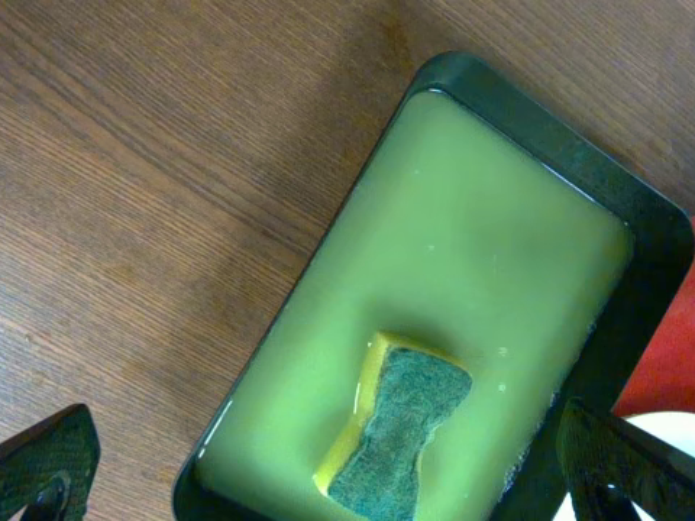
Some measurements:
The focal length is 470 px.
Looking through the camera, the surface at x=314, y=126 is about 26.2 centimetres away.
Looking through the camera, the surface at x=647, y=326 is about 26.6 centimetres away.
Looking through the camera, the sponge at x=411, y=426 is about 24.8 centimetres away.
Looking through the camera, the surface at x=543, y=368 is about 29.0 centimetres away.
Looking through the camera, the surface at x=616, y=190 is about 27.4 centimetres away.
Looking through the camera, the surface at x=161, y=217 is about 24.6 centimetres away.
